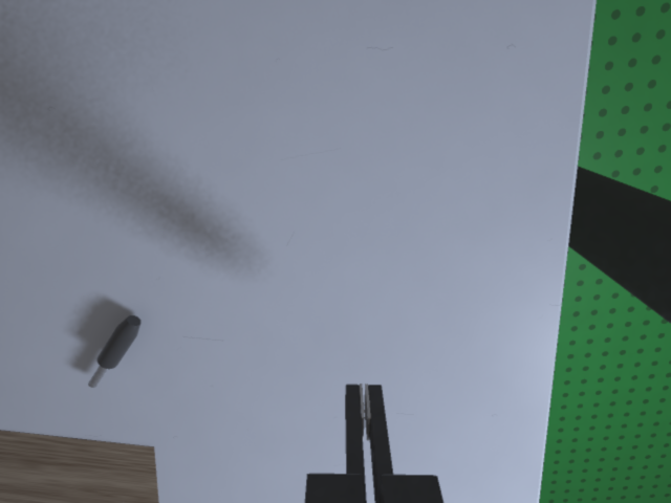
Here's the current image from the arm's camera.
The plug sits 17.4 cm from the camera.
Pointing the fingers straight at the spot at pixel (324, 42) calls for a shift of 1.4 cm to the left and 11.7 cm up.
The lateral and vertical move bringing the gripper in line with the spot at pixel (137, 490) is 12.1 cm to the left and 10.6 cm down.
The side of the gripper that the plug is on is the left.
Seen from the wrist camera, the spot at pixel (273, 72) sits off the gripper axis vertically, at 10.8 cm up.
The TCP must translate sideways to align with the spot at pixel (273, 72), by 3.2 cm to the left.
